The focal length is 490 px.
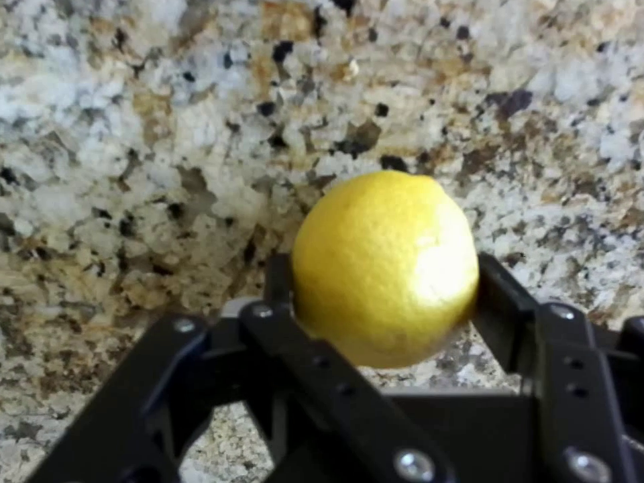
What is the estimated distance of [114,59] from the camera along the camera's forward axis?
157 millimetres

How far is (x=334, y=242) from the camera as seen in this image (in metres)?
0.14

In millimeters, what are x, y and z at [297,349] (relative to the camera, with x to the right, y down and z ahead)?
(-5, 22, 100)

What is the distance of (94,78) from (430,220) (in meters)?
0.12

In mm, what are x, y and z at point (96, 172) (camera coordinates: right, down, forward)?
(-81, -25, 171)

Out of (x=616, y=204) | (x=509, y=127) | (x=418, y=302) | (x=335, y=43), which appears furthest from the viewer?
(x=616, y=204)

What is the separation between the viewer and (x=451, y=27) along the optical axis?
0.554ft

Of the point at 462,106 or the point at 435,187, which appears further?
the point at 462,106

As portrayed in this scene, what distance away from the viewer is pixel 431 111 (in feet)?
0.59

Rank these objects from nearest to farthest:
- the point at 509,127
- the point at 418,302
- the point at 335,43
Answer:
the point at 418,302 < the point at 335,43 < the point at 509,127

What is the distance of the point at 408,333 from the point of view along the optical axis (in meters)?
0.14

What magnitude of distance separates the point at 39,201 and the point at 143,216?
37 millimetres

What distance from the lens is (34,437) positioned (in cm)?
21.6

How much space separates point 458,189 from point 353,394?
0.412ft

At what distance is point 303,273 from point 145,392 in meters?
0.07

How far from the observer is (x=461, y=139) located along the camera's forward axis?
186mm

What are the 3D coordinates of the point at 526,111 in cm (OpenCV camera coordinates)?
(7.5, -4.7, 18.5)

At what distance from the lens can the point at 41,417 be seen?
21.2 centimetres

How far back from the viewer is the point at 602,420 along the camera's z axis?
8.3 centimetres

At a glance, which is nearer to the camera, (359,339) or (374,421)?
(374,421)

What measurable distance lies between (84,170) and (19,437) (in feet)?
0.44

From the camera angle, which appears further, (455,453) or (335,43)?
(335,43)

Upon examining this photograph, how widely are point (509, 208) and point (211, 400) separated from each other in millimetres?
141
